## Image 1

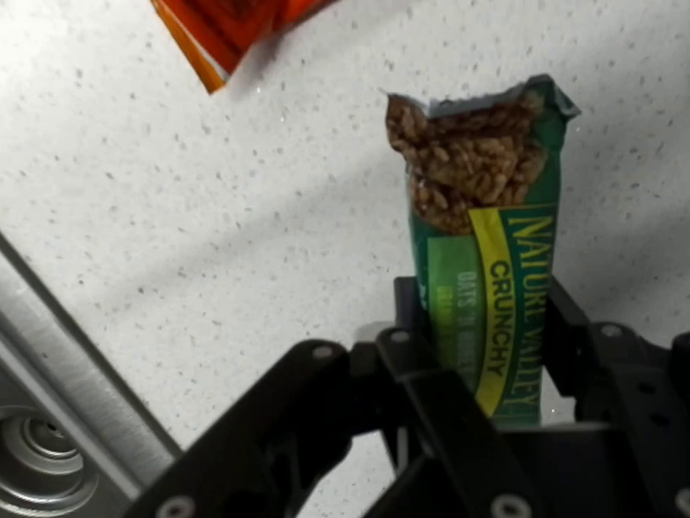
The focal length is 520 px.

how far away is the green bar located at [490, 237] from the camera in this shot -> Estimated at 13.6 cm.
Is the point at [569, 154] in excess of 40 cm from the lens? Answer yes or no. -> No
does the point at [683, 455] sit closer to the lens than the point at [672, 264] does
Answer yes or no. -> Yes
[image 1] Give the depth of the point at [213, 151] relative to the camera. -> Looks like 22.7 cm.
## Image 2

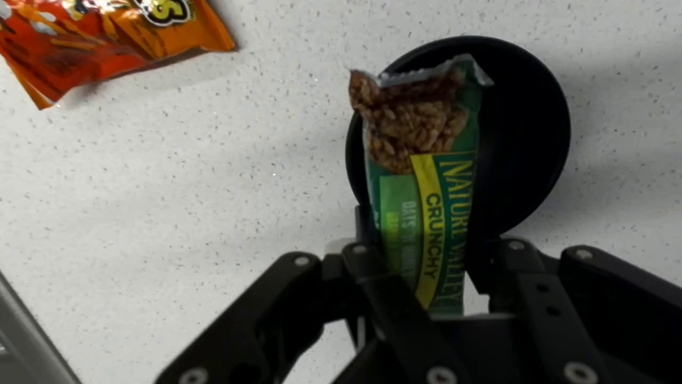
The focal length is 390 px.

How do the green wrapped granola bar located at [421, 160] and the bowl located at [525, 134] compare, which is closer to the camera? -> The nearer one is the green wrapped granola bar.
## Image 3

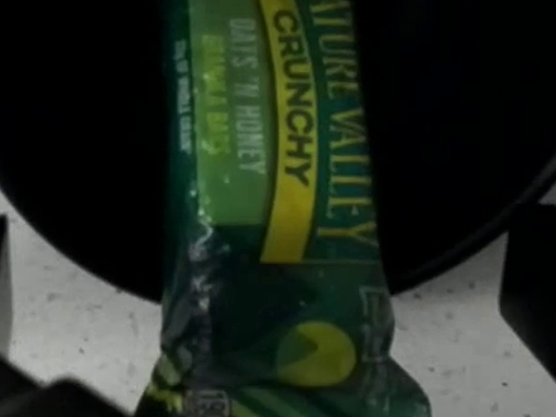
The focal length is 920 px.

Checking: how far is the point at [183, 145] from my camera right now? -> I'd say 17.1 cm.
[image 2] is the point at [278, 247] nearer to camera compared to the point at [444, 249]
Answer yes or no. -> No
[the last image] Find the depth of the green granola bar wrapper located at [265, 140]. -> I'd estimate 17.1 cm.
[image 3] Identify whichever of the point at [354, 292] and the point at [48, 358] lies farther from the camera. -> The farther one is the point at [48, 358].
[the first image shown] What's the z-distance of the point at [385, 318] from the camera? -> Roughly 25.3 cm.
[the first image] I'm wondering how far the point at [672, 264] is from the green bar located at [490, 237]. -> Approximately 15.3 cm.
